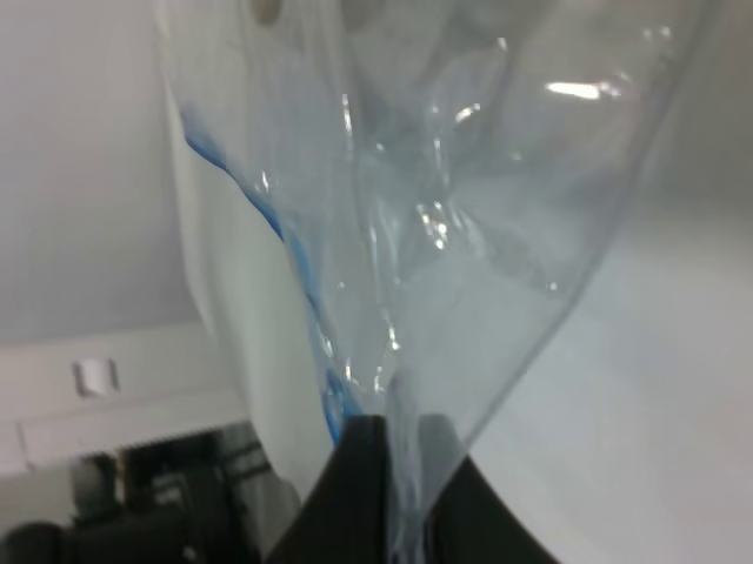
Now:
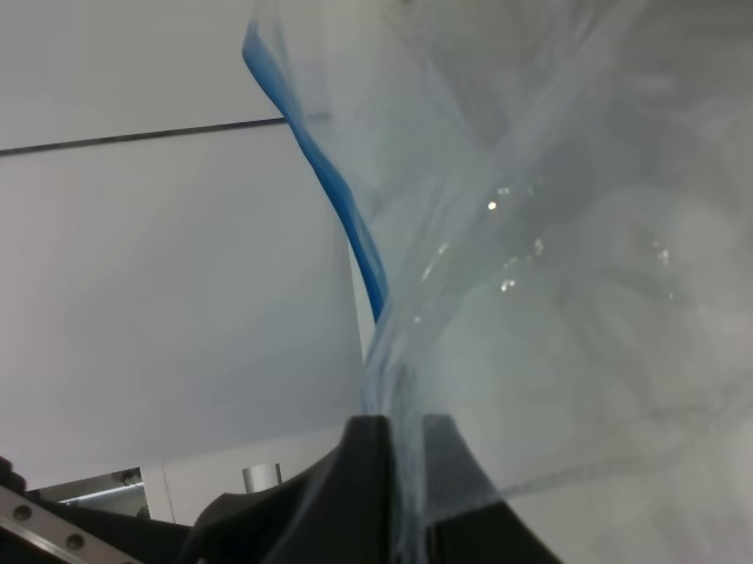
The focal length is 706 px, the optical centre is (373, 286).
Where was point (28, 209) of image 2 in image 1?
out of view
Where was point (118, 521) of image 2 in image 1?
on the gripper
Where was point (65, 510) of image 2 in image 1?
on the gripper
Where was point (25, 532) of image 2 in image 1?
on the gripper
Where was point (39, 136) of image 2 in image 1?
out of view
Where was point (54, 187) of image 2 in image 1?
out of view
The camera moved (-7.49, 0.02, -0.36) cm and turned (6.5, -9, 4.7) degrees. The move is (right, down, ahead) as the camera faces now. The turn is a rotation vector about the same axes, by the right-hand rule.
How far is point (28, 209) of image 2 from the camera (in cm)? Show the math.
Match in image 1: out of view, so can't triangulate
Depth by eye ≈ 45.9 cm
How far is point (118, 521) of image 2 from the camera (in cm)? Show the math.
Match in image 1: it moves with the camera, so can't triangulate
Depth by eye ≈ 10.5 cm
